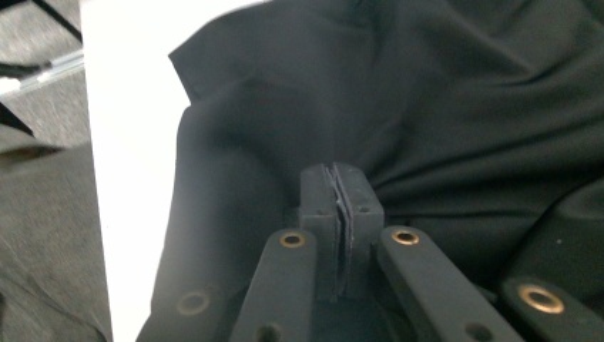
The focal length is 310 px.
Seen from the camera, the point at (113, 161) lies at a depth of 14.2 cm.
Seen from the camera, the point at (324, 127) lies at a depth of 13.4 cm.
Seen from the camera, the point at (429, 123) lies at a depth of 13.1 cm.
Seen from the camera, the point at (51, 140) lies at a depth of 108.9 cm.
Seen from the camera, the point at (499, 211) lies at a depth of 11.5 cm.
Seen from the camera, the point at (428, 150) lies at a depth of 12.5 cm.
